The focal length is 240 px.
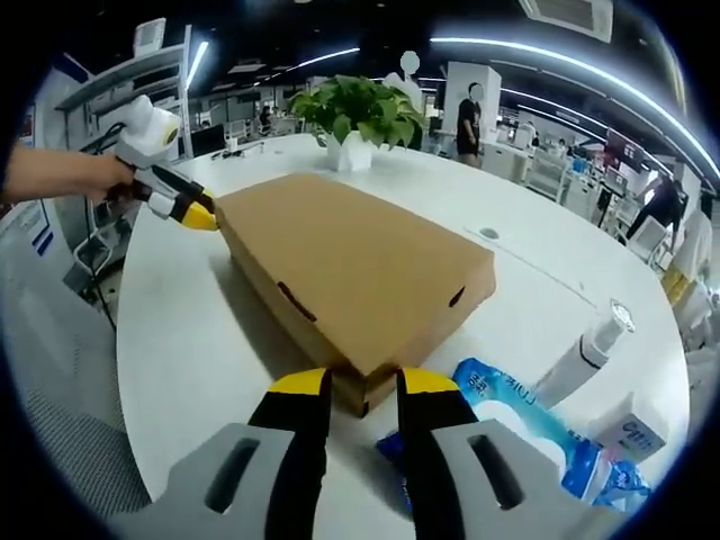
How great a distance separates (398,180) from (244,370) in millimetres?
581

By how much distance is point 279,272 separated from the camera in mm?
151

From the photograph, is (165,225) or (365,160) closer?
(165,225)

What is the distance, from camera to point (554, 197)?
2023 millimetres

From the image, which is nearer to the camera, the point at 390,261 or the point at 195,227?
the point at 390,261

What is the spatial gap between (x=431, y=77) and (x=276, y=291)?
6.378 m

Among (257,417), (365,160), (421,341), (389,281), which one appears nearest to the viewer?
(257,417)

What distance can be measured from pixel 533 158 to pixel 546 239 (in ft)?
8.663

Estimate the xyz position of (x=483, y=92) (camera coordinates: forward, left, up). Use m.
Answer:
(2.031, -1.494, 2.123)

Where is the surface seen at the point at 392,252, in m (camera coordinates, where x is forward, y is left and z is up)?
(0.168, -0.022, 0.010)

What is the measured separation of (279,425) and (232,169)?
37.07 inches

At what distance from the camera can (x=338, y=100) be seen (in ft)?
1.618

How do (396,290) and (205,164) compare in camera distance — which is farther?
(205,164)

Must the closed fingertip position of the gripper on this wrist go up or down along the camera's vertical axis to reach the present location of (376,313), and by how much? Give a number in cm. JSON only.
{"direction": "up", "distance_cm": 3.0}

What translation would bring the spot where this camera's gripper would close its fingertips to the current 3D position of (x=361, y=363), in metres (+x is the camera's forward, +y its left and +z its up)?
(-0.025, 0.011, 0.010)

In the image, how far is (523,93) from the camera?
3591mm

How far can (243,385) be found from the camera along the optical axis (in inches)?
6.61

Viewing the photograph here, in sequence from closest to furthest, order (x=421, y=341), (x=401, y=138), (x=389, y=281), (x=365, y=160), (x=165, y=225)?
(x=421, y=341) < (x=389, y=281) < (x=165, y=225) < (x=401, y=138) < (x=365, y=160)

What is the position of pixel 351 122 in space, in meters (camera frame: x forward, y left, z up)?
(0.534, 0.024, 0.374)

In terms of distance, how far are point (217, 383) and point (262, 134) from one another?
638.3cm

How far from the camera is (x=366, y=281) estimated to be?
0.472ft

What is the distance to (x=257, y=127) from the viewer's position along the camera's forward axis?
4943 mm

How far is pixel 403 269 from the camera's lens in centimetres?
15.3

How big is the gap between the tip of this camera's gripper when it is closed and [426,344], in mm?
29

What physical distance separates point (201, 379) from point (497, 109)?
6.207 metres

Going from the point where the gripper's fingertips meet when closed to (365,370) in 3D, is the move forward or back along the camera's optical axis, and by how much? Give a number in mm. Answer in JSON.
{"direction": "back", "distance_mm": 27}

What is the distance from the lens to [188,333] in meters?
0.201
